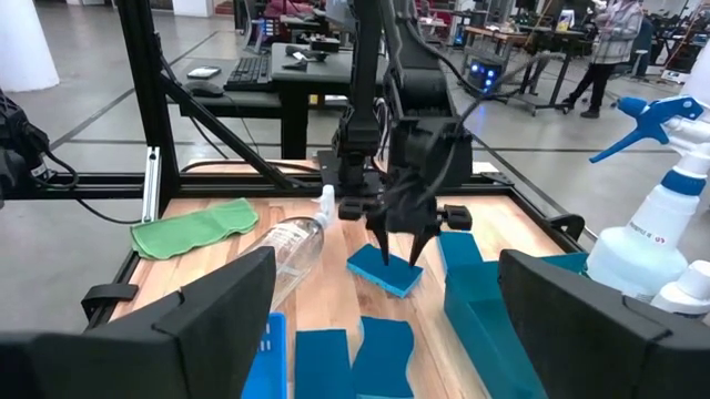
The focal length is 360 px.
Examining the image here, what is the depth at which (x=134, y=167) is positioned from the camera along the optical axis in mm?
2622

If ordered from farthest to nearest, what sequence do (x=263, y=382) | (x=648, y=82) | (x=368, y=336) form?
(x=648, y=82) → (x=368, y=336) → (x=263, y=382)

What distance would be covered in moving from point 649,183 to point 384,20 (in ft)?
12.026

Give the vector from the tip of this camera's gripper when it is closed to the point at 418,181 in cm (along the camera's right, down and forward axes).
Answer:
(6.6, -4.0, 32.7)

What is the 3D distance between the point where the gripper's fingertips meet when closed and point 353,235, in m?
0.549

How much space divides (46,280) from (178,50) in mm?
3919

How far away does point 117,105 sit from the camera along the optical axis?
368.2 centimetres

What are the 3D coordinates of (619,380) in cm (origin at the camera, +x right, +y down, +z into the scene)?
(4.7, 3.3, 6.4)

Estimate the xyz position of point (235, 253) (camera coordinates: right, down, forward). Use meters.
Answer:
(-0.195, 0.088, 0.588)

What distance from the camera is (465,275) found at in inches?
20.04

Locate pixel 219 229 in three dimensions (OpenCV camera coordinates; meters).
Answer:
(-0.240, 0.054, 0.634)

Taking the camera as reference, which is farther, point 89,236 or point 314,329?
point 89,236

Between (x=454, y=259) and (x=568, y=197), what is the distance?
2.650m

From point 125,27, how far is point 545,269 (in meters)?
0.678

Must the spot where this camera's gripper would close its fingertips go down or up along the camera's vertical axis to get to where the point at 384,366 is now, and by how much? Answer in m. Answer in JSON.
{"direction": "down", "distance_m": 0.176}

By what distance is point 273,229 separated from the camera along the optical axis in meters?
0.531

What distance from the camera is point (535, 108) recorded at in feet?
15.617

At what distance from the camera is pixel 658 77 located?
549.1 cm

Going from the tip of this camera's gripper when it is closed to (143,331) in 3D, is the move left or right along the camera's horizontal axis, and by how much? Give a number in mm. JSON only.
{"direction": "left", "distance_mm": 45}

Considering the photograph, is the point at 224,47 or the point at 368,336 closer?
the point at 368,336

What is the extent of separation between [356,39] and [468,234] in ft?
1.318

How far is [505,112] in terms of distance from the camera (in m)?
4.676

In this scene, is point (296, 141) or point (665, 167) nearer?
point (296, 141)

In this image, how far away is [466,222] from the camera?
485 mm

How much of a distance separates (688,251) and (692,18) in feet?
15.631

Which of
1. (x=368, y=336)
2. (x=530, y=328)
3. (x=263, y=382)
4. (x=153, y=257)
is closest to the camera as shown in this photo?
(x=530, y=328)

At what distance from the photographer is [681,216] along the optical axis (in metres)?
0.371
